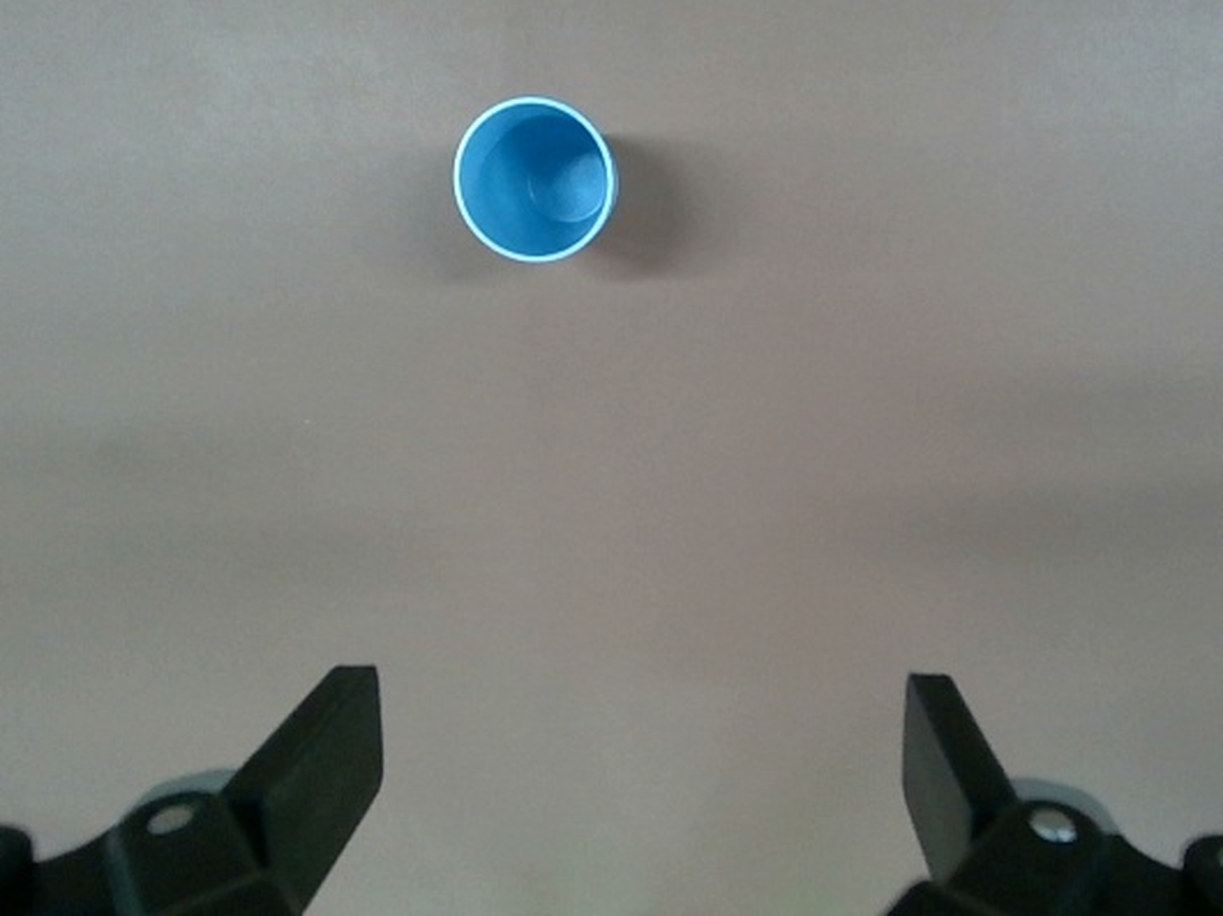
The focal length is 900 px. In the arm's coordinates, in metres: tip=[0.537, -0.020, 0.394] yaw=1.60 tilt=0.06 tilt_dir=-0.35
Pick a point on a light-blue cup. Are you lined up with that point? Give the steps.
Light-blue cup: pixel (531, 167)
Spot straight below the gripper: (699, 355)
Offset right in the picture ≈ -0.097 m
Offset up in the picture ≈ 0.115 m
Picture right, in the arm's axes = (cos(yaw), sin(yaw)) = (cos(1.60), sin(1.60)) = (-0.029, 1.000)
Picture up, in the arm's axes = (-sin(yaw), cos(yaw)) = (-1.000, -0.029)
Move = offset right × picture right + offset up × picture up = -0.097 × (-0.029, 1.000) + 0.115 × (-1.000, -0.029) = (-0.112, -0.100) m
Goal = tip + move = (0.537, -0.020) + (-0.112, -0.100) = (0.425, -0.120) m
Distance to move = √((-0.112)² + (-0.100)²) = 0.150 m
Lined up (within 0.02 m)? 0.150 ≥ 0.02, so no
